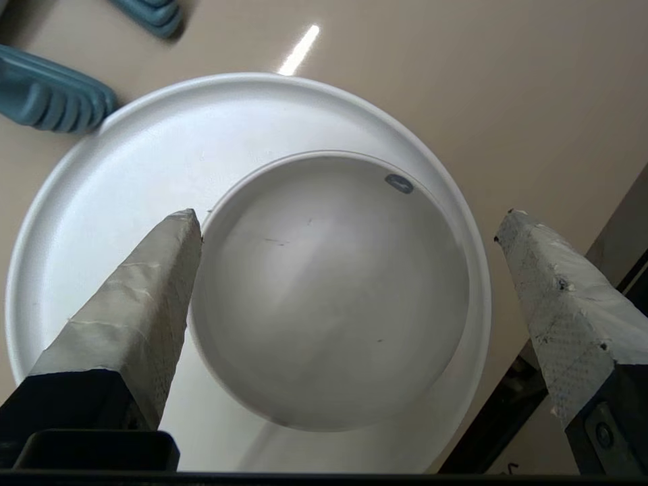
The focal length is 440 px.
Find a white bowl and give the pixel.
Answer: 325,289
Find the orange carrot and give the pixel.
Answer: not in the image
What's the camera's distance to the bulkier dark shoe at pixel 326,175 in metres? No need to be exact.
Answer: no bulkier dark shoe in view
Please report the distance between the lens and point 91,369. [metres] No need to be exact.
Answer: 0.07
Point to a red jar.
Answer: not in the image
